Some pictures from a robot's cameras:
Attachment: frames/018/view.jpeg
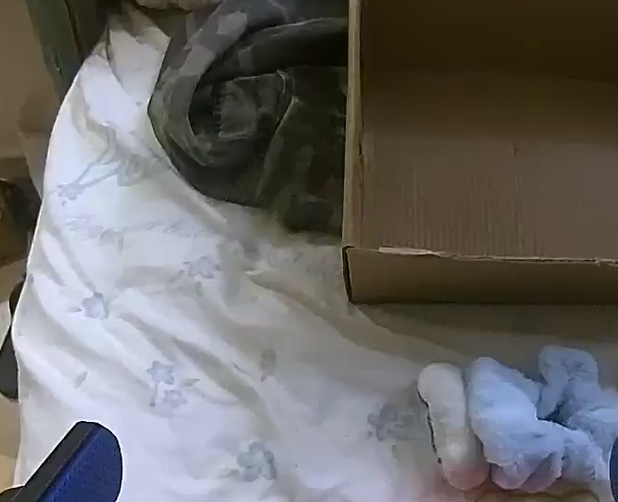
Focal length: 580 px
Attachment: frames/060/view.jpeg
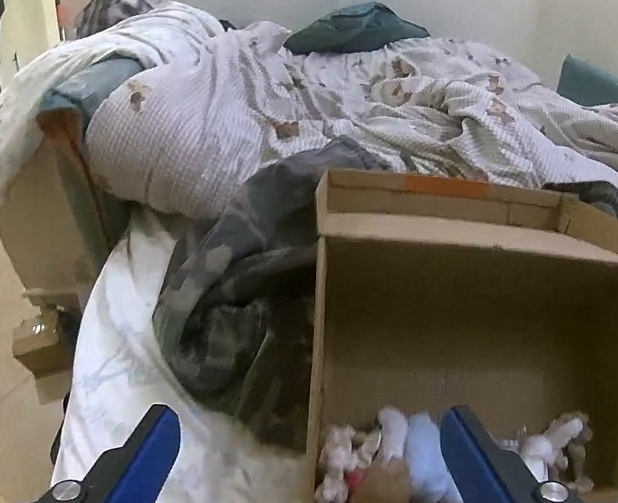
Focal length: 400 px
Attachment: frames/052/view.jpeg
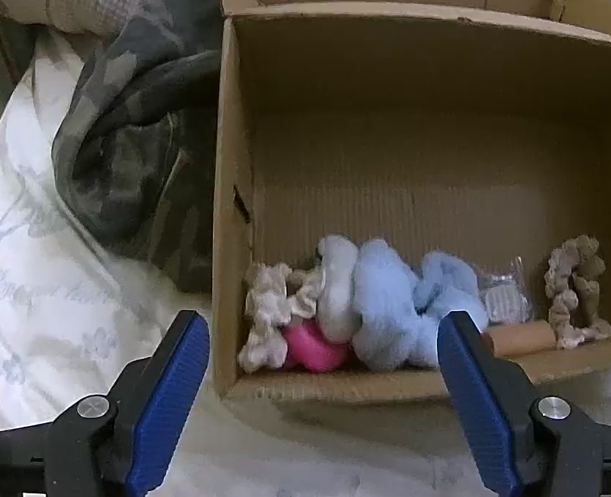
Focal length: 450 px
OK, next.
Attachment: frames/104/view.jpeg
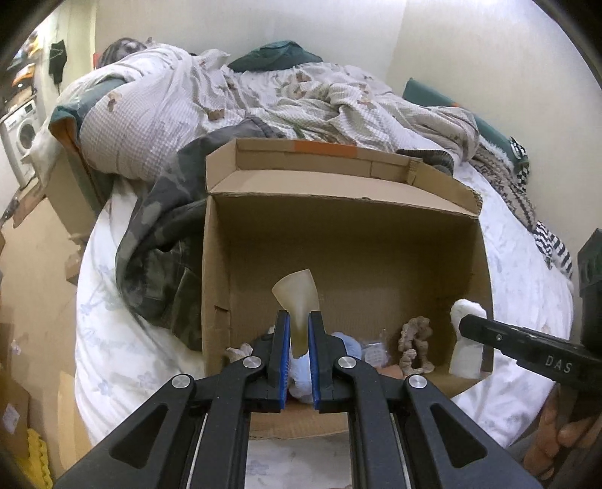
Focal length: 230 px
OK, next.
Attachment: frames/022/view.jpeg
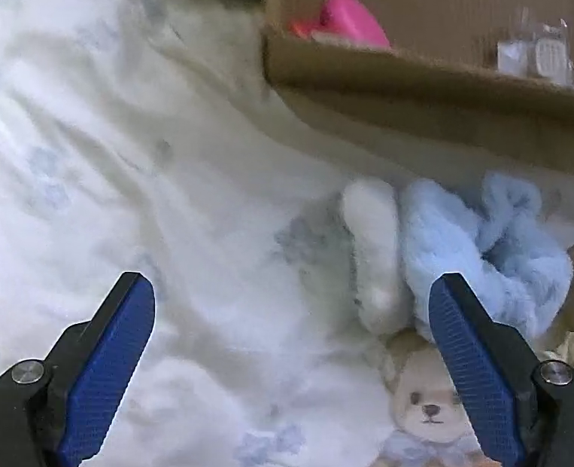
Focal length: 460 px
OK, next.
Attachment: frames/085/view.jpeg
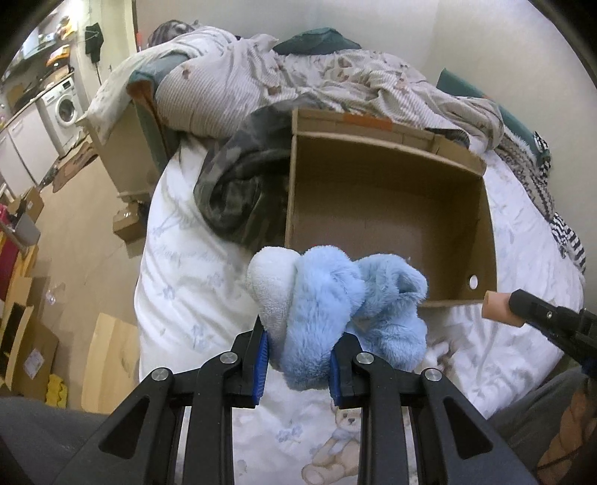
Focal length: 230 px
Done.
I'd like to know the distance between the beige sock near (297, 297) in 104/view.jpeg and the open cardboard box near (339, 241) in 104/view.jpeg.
around 0.159 m
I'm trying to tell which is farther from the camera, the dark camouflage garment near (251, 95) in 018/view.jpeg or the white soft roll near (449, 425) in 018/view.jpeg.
the dark camouflage garment
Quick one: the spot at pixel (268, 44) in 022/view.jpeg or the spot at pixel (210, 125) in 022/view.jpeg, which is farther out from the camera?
the spot at pixel (210, 125) in 022/view.jpeg
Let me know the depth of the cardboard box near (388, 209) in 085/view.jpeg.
around 0.335 m
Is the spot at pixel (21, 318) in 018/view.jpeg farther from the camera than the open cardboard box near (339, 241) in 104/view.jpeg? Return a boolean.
true
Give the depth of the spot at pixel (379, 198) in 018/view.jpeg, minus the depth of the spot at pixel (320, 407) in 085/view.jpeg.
0.157 m
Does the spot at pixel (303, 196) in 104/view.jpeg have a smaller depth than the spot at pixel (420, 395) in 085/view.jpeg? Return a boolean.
false
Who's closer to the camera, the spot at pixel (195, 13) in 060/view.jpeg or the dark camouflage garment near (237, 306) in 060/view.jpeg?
the dark camouflage garment near (237, 306) in 060/view.jpeg
